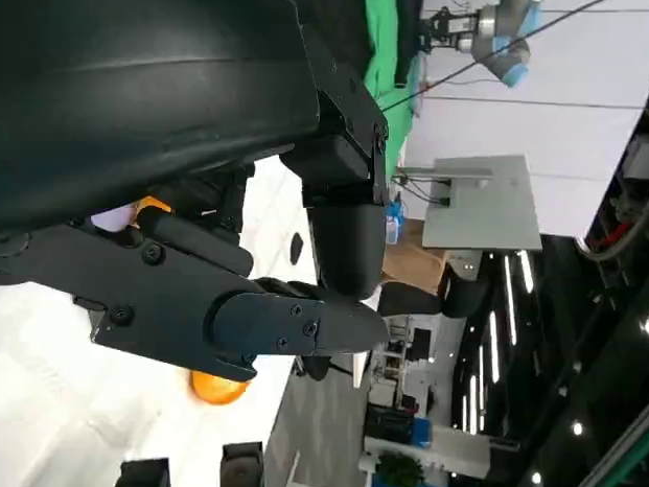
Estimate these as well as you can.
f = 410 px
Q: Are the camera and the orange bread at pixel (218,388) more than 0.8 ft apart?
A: Yes
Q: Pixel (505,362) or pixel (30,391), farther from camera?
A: Pixel (505,362)
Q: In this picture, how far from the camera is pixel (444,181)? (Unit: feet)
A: Approx. 5.0 ft
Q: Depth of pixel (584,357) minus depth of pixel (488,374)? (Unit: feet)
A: Approx. -6.8 ft
